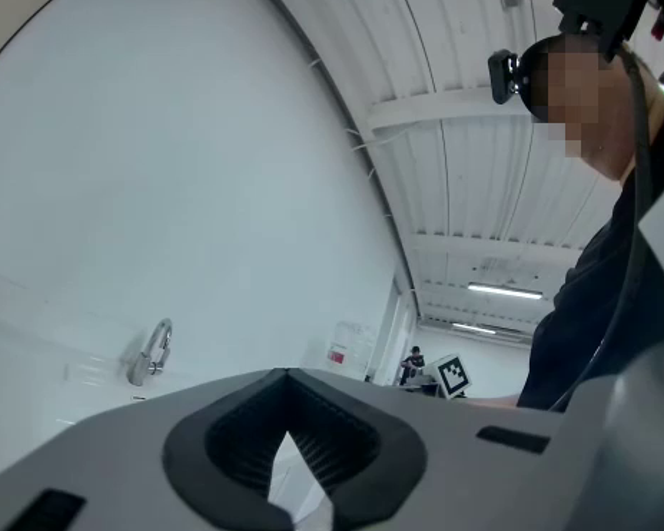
Where in the image do you see the tap, and how far from the camera (in feet)?
Answer: (153, 351), 1.9 ft
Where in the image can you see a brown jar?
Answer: No brown jar in view, so I can't say.
What distance is the spot at (128, 136) from the camera at?
Answer: Close to 1.4 ft.
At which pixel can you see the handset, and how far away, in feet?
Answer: This photo doesn't show any handset.
Who is nearer to the camera, the spot at (358, 108) or the spot at (345, 369)?
Answer: The spot at (345, 369) is nearer the lens.
